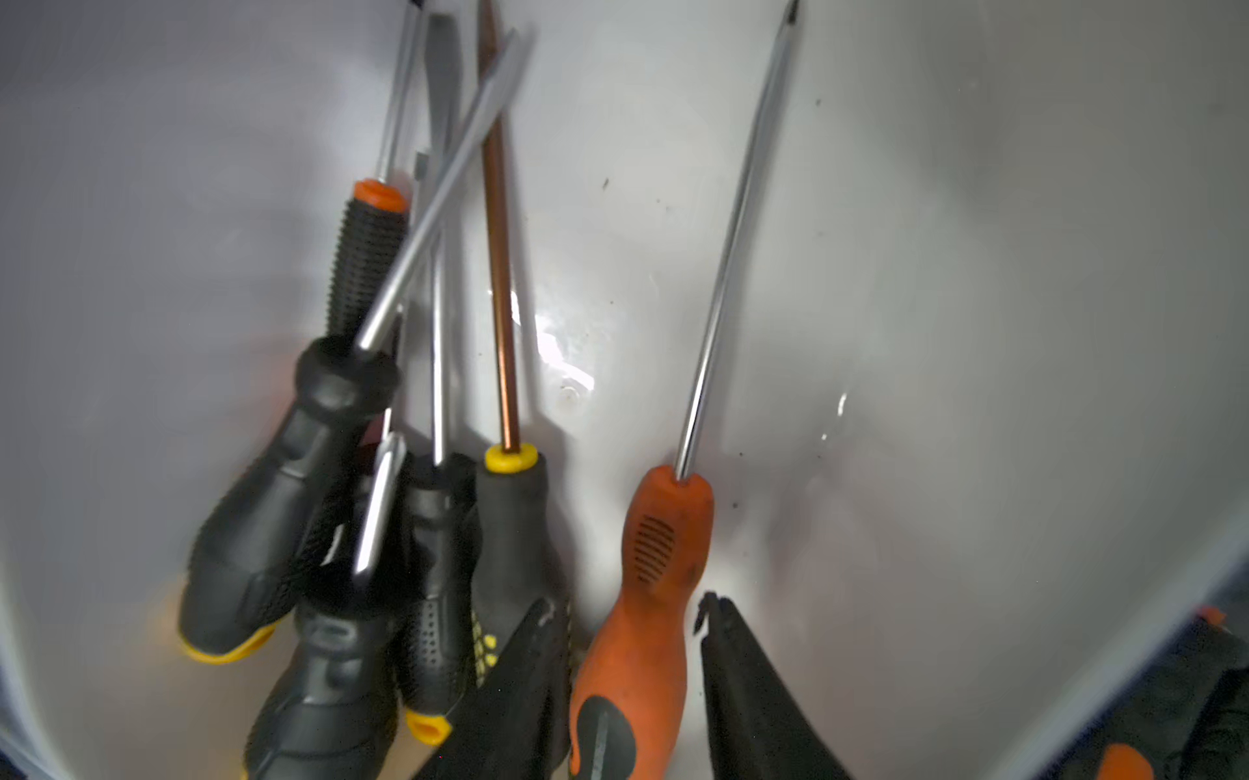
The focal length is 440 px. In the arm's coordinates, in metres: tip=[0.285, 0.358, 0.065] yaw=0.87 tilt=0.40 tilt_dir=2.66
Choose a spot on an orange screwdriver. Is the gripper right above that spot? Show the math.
Orange screwdriver: at (667, 541)
Where the gripper would land: (634, 591)
Error right in the picture ≈ 0.008 m
Error up in the picture ≈ 0.013 m
Picture right, in the arm's axes = (cos(yaw), sin(yaw)) = (cos(0.87), sin(0.87)) = (0.645, 0.764)
Picture up, in the arm's axes = (-sin(yaw), cos(yaw)) = (-0.764, 0.645)
Move = error right × picture right + error up × picture up = 0.008 × (0.645, 0.764) + 0.013 × (-0.764, 0.645) = (-0.005, 0.014) m
New position = tip + move = (0.285, 0.358) + (-0.005, 0.014) = (0.280, 0.372) m
Length of the move = √((-0.005)² + 0.014²) = 0.015 m
Lined up (within 0.02 m)? 0.015 < 0.02, so yes
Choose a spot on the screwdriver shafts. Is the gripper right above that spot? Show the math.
Screwdriver shafts: at (443, 190)
Where the gripper would land: (634, 591)
Error right in the picture ≈ -0.041 m
Error up in the picture ≈ 0.089 m
Picture right, in the arm's axes = (cos(yaw), sin(yaw)) = (cos(0.87), sin(0.87)) = (0.645, 0.764)
Picture up, in the arm's axes = (-sin(yaw), cos(yaw)) = (-0.764, 0.645)
Move = error right × picture right + error up × picture up = -0.041 × (0.645, 0.764) + 0.089 × (-0.764, 0.645) = (-0.094, 0.026) m
New position = tip + move = (0.285, 0.358) + (-0.094, 0.026) = (0.191, 0.384) m
Length of the move = √((-0.094)² + 0.026²) = 0.098 m
Lined up (within 0.02 m)? 0.098 ≥ 0.02, so no
